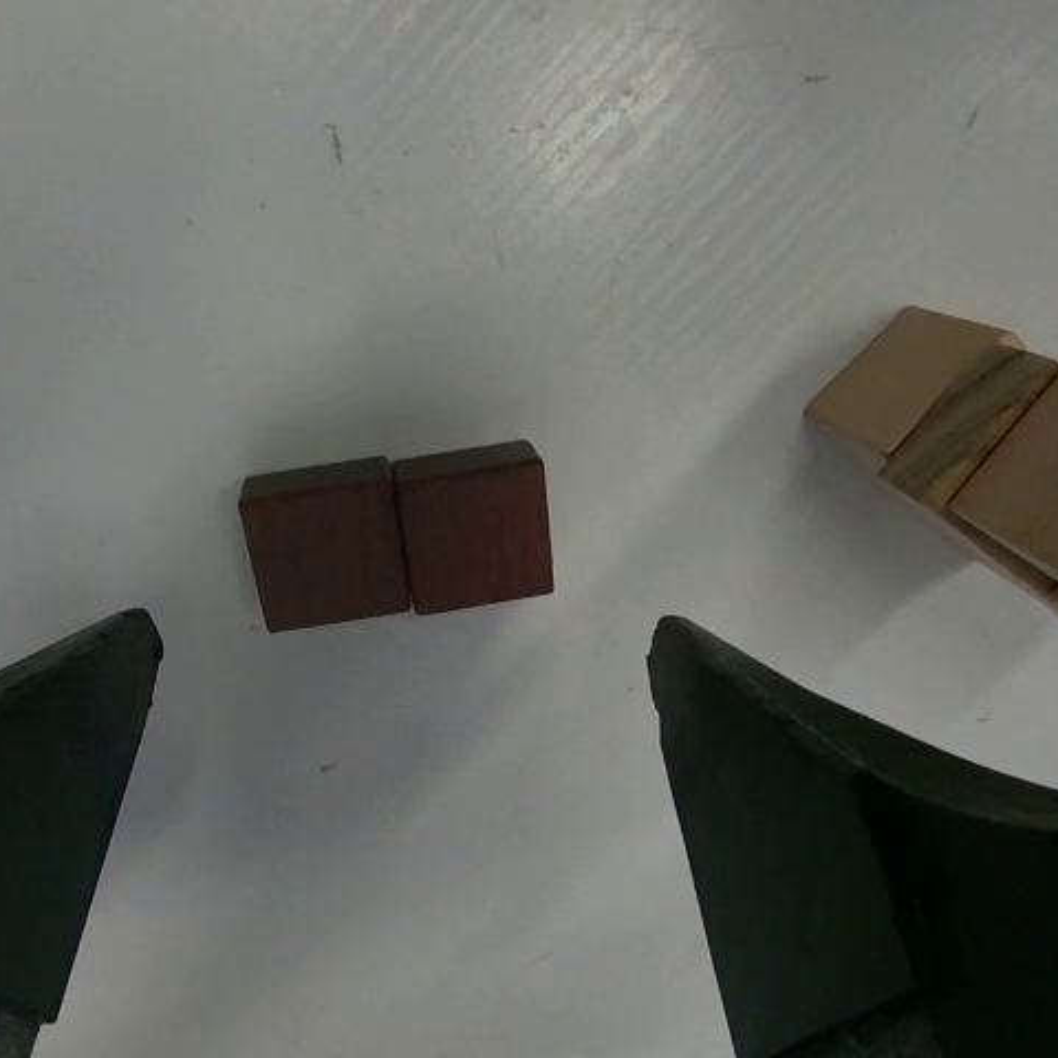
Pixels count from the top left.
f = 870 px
Tell me if the red-brown cube seen at (472, 508) would slide into a 0.48 inches opening without touching the sides.

no

Tell me the distance from the camera to the red-brown cube seen at (472, 508). I need it in inches. Reply in plain English.

Its depth is about 6.6 inches.

